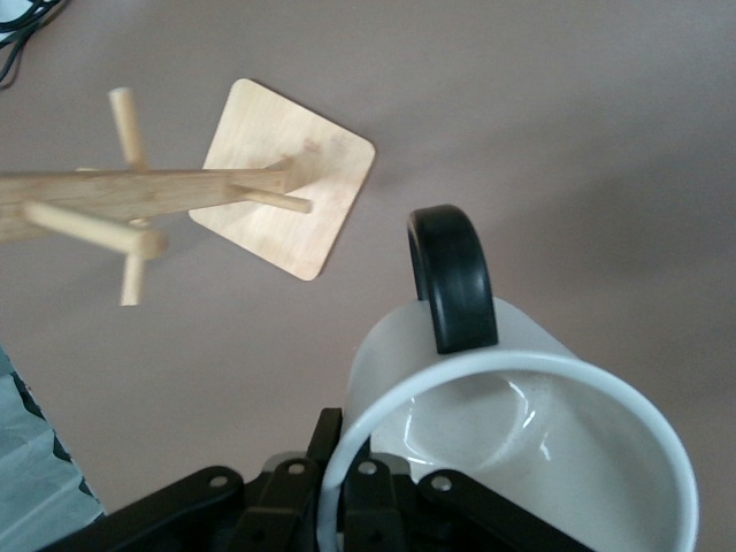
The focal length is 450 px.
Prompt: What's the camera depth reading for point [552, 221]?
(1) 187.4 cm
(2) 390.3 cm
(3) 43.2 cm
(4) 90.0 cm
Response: (3) 43.2 cm

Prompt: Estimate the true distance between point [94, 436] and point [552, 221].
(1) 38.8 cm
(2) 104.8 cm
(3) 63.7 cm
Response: (3) 63.7 cm

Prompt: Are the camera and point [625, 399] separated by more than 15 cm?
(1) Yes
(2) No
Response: (2) No

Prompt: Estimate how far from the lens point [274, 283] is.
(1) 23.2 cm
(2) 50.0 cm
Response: (2) 50.0 cm

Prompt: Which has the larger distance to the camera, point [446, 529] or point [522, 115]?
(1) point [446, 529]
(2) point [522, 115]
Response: (2) point [522, 115]

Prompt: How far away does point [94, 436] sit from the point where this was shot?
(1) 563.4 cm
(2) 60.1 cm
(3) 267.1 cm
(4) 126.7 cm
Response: (2) 60.1 cm

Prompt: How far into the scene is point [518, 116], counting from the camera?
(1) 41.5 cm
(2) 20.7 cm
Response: (1) 41.5 cm

